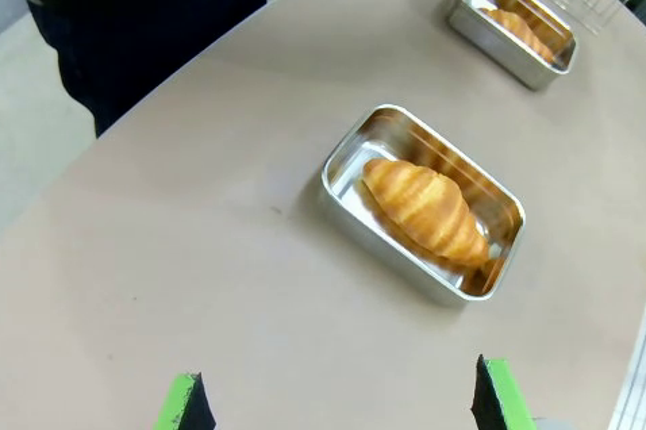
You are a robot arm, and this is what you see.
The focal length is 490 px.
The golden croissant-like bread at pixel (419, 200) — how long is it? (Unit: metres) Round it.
Somewhere around 0.12m.

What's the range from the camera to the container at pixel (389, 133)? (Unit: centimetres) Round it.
47cm.

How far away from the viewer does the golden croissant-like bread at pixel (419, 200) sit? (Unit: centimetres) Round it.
Looks like 44cm.

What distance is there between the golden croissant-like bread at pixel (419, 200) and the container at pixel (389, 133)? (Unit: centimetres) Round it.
Around 8cm.

